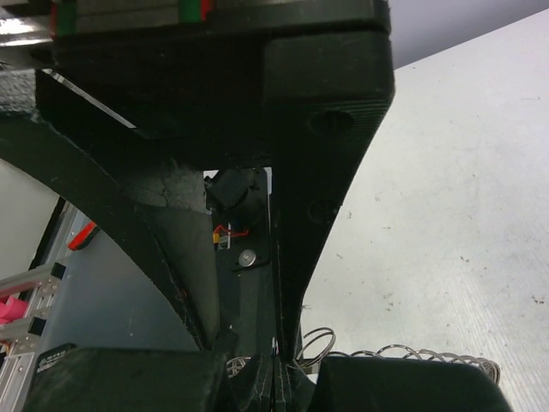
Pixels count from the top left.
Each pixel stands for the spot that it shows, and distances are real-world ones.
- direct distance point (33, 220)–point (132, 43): 288.2 centimeters.
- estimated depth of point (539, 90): 48.2 centimeters.
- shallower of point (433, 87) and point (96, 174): Point (96, 174).
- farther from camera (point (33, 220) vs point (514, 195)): Point (33, 220).
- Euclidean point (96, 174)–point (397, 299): 39.8 centimeters.
